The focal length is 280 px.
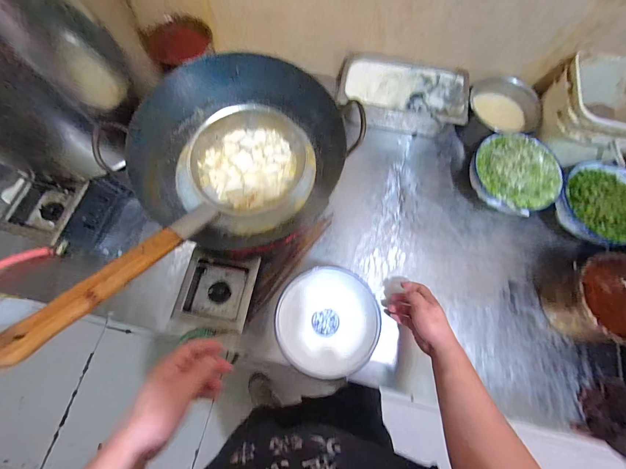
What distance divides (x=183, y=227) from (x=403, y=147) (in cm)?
60.0

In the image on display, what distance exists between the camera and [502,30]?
0.654m

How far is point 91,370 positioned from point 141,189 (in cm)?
126.1

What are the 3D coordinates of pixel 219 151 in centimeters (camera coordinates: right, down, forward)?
(-19.6, -17.4, 59.3)

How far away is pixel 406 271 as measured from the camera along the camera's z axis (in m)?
0.656

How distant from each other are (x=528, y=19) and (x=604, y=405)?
0.838 metres

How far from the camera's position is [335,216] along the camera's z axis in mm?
707

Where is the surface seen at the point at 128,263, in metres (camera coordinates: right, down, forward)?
(-0.248, 0.039, 0.379)

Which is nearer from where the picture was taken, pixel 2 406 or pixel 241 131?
pixel 241 131

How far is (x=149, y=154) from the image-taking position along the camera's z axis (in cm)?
54.1

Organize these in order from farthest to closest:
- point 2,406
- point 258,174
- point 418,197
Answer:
point 2,406, point 418,197, point 258,174

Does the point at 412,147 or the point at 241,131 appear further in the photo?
the point at 412,147

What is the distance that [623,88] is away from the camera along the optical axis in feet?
2.220

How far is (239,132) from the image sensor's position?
608 mm

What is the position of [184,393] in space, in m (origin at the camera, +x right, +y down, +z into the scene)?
(-0.152, 0.189, 0.334)

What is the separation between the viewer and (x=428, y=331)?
476 mm

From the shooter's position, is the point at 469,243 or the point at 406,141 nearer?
the point at 469,243

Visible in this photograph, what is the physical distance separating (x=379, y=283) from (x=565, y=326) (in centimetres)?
40.0

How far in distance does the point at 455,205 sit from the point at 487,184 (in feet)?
0.314

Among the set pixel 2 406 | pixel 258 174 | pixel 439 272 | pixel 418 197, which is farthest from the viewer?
pixel 2 406

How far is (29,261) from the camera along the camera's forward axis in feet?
2.133

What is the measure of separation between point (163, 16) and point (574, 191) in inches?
44.67

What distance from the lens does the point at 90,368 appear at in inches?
50.59
